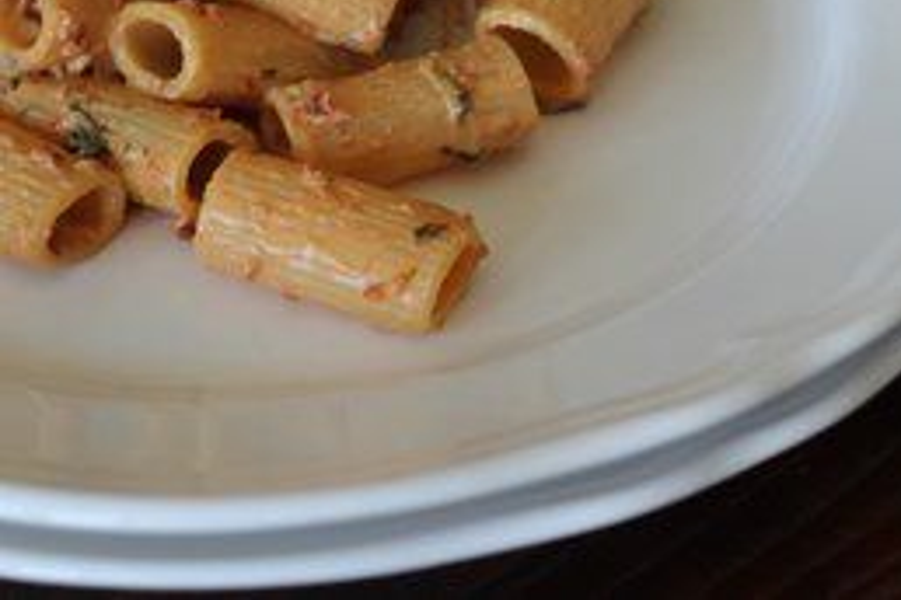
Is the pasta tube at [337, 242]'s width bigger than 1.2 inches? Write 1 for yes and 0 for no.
0
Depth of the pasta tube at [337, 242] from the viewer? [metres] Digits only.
0.55
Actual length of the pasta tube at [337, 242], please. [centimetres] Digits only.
4
